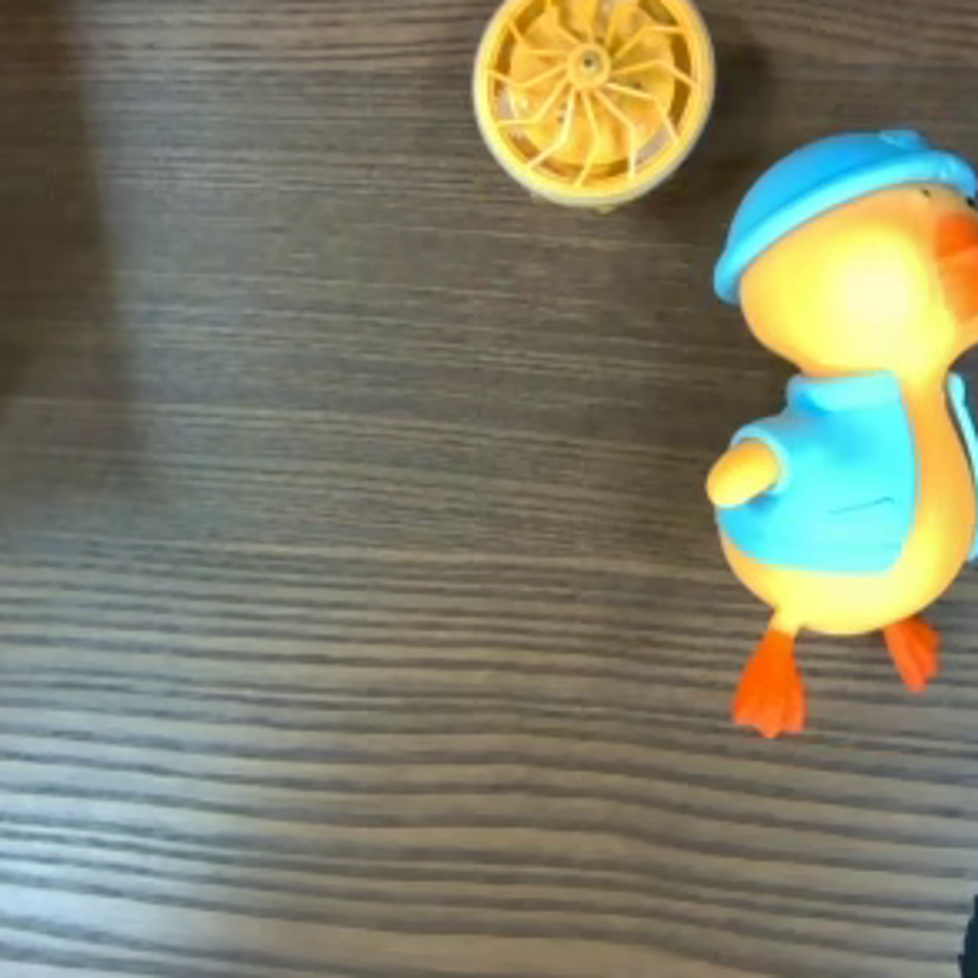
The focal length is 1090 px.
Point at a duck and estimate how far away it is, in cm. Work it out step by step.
Pixel: (862, 272)
Endpoints: (849, 636), (872, 136)
Span in the image = √((872 − 849)² + (636 − 136)²) = 501 px
Physical span ≈ 10.0 cm
Depth = focal length × physical span / span in the image = 1090 × 10.0 / 501 = 21.8 cm
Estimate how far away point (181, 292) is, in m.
0.28
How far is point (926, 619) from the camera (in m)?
0.26
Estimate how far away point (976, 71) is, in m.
0.24
